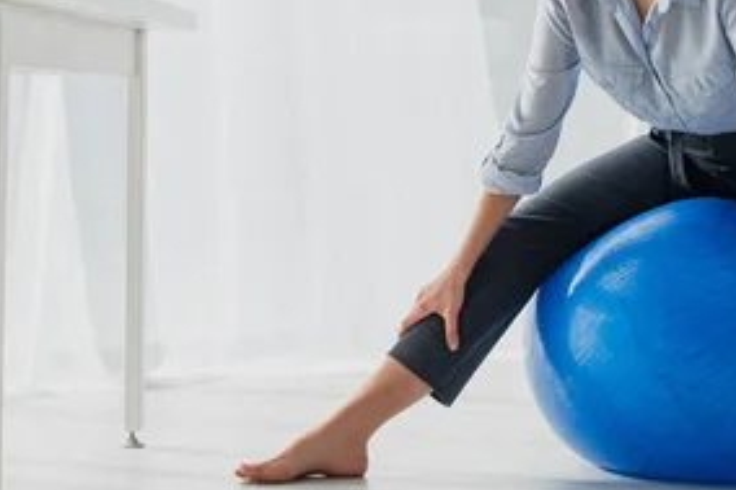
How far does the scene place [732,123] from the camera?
9.22ft

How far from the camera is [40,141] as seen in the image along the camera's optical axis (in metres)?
4.05

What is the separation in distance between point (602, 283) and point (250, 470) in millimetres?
567

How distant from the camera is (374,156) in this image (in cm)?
468

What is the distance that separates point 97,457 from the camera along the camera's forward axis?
3.15 metres

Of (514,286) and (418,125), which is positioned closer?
(514,286)

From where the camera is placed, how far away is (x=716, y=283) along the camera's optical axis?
2.67 m

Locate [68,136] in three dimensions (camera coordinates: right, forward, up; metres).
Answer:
(-0.60, 4.09, 0.22)

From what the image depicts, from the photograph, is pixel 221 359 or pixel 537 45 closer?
pixel 537 45

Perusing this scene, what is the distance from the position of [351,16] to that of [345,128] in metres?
0.25

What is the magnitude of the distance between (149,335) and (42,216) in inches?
15.6

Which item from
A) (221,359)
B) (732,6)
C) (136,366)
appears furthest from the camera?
(221,359)

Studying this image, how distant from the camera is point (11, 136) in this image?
13.0 feet

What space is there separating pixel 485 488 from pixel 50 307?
1.49m

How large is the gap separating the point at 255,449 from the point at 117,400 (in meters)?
0.70

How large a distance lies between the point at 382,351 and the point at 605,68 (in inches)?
78.4

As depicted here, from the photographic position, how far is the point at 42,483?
2894 millimetres

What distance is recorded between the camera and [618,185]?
291 centimetres

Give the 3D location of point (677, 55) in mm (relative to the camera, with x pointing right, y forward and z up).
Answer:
(414, 2720, 253)

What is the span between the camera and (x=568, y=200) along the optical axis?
2.91 m

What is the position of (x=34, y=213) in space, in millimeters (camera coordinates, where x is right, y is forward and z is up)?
(-660, 4036, 61)

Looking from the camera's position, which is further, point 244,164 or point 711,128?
point 244,164

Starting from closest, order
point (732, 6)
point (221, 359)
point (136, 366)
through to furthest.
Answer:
point (732, 6)
point (136, 366)
point (221, 359)
